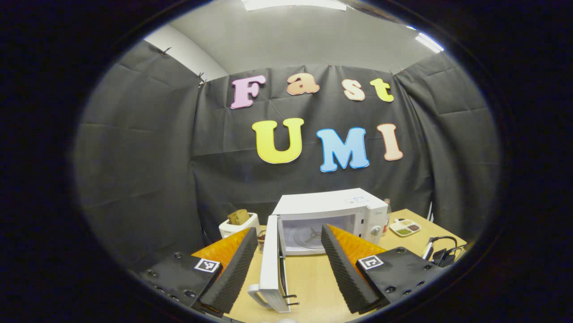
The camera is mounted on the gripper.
> distance camera the white toaster at (x=248, y=224)
I need it in centimeters.
61.5cm from the camera.
> what depth is point (x=316, y=174) at
I need it in centimeters.
Approximately 94.2cm.
> For point (x=340, y=165) and point (x=370, y=234), whose distance to the camera is larger?
Point (x=340, y=165), by depth.
> Give the depth of point (x=364, y=170) relative to the camera. I need it in centimeters.
It's roughly 92.5cm from the lens.
> does point (x=234, y=120) sit further than 200cm away from the lens
No.
> Is point (x=186, y=185) out past 40cm from the camera?
Yes.
